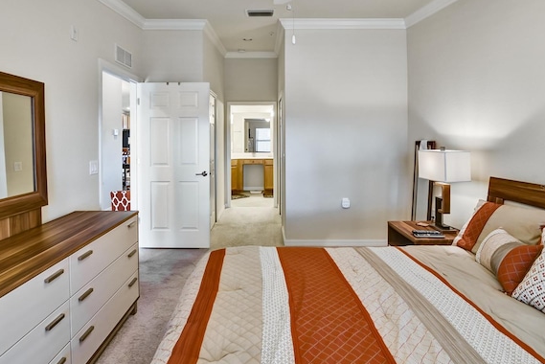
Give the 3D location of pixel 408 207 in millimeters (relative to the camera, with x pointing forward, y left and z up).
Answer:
(4012, -1688, -318)

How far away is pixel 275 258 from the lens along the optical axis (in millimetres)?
1948

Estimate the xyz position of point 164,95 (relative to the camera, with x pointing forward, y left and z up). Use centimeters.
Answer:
(390, 132, 105)

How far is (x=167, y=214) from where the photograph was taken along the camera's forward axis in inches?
157

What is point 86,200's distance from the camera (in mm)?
2720

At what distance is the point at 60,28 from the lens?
7.79 ft

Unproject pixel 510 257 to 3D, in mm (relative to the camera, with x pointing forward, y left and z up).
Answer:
(1616, -1191, -377)

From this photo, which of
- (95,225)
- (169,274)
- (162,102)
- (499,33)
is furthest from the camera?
(162,102)

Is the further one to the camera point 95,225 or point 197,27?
point 197,27

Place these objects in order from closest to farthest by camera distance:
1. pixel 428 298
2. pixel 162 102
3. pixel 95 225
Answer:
pixel 428 298 < pixel 95 225 < pixel 162 102

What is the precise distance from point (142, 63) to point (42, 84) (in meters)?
2.03

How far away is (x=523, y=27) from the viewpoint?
229 centimetres

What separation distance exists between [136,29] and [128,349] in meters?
3.45

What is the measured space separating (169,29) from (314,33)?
1796 millimetres

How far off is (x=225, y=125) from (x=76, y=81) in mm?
3422

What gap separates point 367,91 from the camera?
398cm

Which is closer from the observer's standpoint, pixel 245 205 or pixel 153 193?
pixel 153 193

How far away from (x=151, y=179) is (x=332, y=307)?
126 inches

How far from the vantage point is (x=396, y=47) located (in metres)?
3.96

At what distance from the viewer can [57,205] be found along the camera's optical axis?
92.0 inches

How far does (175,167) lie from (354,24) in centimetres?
279

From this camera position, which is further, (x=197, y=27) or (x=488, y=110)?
(x=197, y=27)

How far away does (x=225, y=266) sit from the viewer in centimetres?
179
